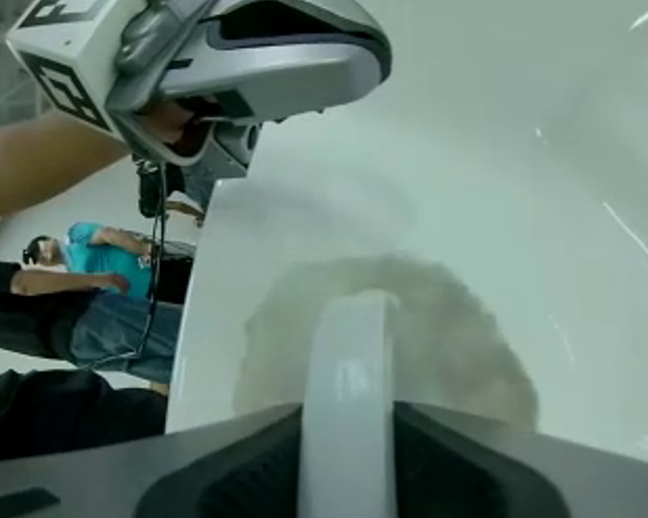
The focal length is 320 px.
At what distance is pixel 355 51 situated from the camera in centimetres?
12.5

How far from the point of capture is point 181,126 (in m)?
0.180

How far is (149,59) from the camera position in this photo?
140 millimetres

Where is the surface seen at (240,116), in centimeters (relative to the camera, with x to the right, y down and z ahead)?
(-4.5, -7.4, 15.8)

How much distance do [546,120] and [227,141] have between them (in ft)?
1.621

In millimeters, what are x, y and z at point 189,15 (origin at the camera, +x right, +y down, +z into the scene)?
(-77, -131, 145)

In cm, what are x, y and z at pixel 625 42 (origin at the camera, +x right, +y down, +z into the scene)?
(47.8, -35.3, 32.0)

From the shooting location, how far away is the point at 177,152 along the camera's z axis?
18.3 cm

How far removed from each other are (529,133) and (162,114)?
519 mm

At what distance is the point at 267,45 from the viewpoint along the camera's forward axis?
0.132m

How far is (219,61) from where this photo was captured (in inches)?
5.30

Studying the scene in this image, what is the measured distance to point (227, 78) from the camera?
0.436 ft

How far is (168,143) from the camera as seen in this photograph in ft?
0.576

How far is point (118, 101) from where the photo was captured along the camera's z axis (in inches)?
5.58
